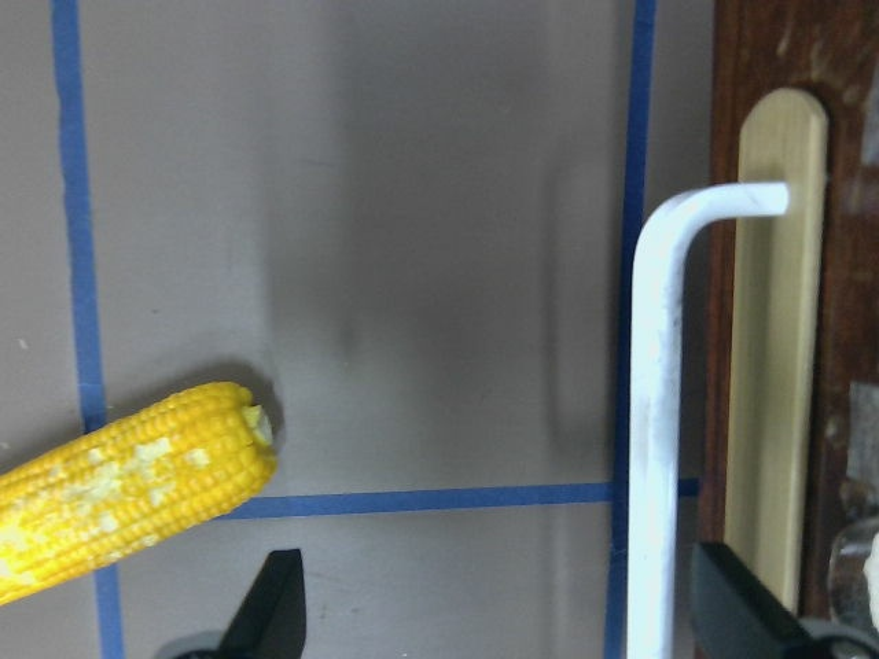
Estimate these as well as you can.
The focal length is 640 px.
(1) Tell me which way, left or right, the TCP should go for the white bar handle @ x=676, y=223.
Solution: Right for the white bar handle @ x=676, y=223.
